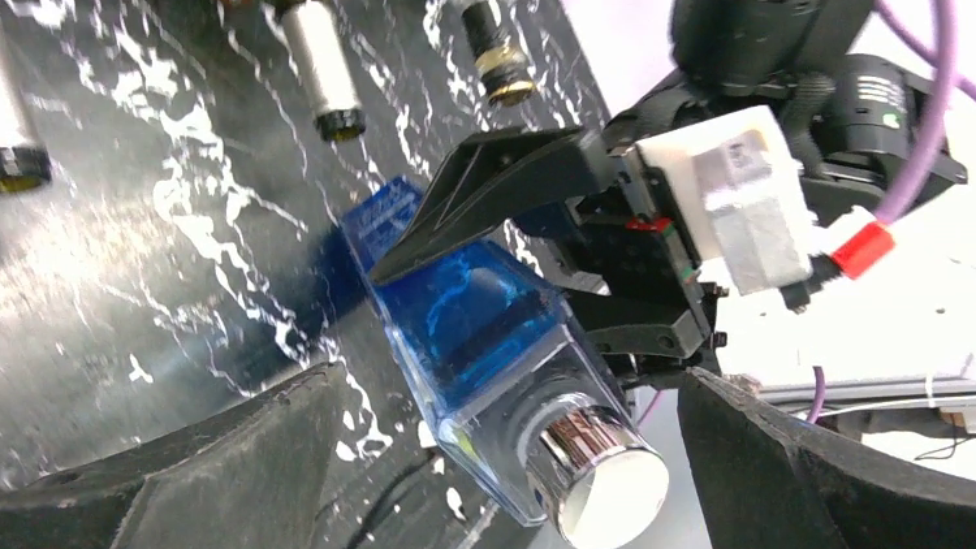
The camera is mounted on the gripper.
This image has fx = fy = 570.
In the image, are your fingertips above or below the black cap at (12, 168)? below
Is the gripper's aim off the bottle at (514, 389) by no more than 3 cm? yes
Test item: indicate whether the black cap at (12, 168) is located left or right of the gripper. left
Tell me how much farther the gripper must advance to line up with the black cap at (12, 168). 8.9 cm
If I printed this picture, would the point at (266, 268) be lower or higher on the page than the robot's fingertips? higher
